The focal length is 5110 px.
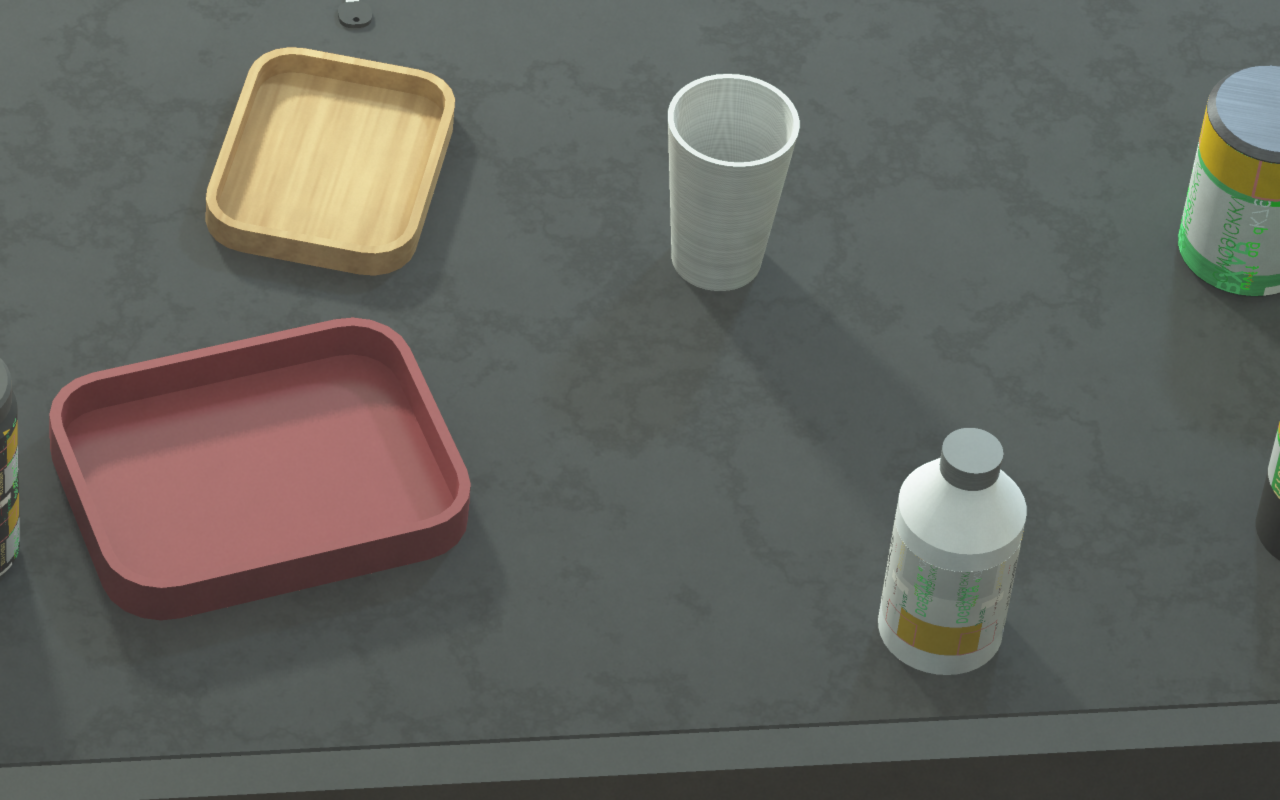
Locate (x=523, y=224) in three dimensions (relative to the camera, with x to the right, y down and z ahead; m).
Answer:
(-0.063, -0.095, 2.767)

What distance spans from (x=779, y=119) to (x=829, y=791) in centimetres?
66.9

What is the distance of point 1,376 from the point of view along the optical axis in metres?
2.492

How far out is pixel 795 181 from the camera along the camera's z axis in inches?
110.44

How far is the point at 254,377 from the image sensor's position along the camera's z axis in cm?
267.1

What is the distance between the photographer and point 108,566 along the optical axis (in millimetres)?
2550

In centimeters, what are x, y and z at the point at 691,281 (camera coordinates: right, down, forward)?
(2.8, -6.4, 274.4)

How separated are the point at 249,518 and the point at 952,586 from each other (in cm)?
36.4

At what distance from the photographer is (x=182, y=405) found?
2654 millimetres

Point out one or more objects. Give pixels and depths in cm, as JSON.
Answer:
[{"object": "tray", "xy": [258, 468], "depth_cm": 262.9}]

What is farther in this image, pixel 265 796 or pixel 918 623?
pixel 918 623

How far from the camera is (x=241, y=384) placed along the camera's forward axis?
2667 millimetres

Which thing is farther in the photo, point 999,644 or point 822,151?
point 822,151

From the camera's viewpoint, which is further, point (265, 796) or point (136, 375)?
point (136, 375)

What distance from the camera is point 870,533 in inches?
103.71

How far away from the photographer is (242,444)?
8.658ft

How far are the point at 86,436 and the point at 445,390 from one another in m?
0.190

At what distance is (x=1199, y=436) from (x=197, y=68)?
592 millimetres
